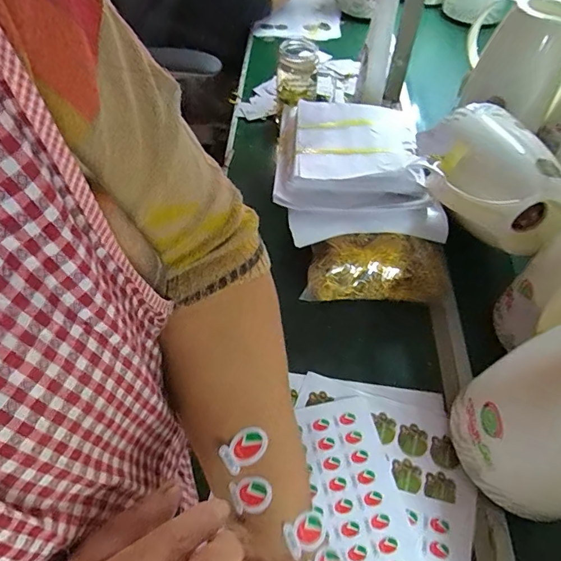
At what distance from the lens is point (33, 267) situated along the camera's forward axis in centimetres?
17.7

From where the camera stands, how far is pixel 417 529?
0.457 m

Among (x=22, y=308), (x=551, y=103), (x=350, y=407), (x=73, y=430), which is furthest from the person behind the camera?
(x=551, y=103)

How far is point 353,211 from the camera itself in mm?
602

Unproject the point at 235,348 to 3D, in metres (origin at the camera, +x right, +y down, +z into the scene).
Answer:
(-0.030, 0.045, 0.290)

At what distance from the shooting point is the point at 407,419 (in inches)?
20.94

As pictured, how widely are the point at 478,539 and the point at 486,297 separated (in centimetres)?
41.5

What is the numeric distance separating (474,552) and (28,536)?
0.432 m

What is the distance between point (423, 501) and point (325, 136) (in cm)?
51.7

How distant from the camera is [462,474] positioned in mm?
489

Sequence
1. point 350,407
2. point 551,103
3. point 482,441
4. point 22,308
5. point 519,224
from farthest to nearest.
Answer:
point 551,103 → point 519,224 → point 350,407 → point 482,441 → point 22,308

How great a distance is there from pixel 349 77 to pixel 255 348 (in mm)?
882

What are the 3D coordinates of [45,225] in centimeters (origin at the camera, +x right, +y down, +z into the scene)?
(-9.3, -2.2, 17.2)

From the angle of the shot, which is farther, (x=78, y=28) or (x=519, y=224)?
(x=519, y=224)

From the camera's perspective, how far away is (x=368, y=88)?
37.12 inches

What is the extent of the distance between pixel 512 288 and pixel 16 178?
58.1 cm

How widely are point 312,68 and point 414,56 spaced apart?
1.255 ft

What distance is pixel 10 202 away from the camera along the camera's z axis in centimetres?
16.1

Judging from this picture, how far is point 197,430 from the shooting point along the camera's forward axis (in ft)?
0.939

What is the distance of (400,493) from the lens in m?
0.478

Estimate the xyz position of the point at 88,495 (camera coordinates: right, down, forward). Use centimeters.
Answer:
(-9.9, 11.0, 22.5)

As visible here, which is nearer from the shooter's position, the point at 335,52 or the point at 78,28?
the point at 78,28

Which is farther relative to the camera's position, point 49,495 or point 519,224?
point 519,224
